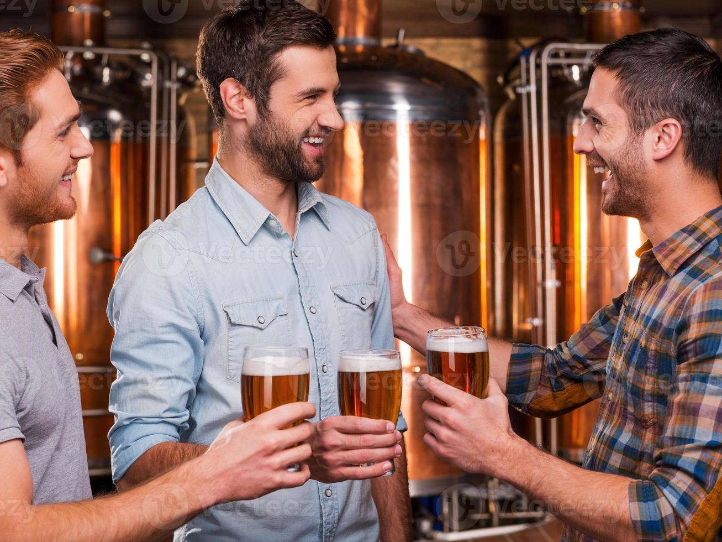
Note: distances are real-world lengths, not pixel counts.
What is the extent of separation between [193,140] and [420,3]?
1879 mm

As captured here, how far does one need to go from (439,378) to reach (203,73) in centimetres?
103

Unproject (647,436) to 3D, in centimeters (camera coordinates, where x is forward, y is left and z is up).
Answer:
(157, -57, -33)

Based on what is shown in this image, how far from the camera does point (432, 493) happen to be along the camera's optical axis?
155 inches

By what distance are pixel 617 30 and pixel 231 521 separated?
3.94 m

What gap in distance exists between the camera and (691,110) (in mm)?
1684

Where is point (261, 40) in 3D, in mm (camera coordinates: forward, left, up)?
(1855, 236, 547)

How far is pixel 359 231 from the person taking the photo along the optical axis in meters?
1.96

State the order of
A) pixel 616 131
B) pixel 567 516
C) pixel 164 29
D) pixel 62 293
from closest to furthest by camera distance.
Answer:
pixel 567 516 < pixel 616 131 < pixel 62 293 < pixel 164 29

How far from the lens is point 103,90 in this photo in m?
4.35

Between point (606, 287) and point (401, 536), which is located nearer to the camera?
point (401, 536)

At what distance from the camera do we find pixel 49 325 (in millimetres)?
1449

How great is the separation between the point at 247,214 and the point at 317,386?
0.42 meters

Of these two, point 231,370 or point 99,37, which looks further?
point 99,37

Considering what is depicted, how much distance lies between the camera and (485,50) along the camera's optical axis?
616cm

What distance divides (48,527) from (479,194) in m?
3.16

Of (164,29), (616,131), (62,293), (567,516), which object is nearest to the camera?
(567,516)

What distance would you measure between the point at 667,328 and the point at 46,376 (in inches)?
45.5

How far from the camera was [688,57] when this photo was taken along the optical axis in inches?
67.0

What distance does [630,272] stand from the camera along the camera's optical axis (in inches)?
173

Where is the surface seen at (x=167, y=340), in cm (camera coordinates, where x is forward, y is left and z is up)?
(158, 39, -14)

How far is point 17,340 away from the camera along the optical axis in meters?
1.26

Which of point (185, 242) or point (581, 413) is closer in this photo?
point (185, 242)
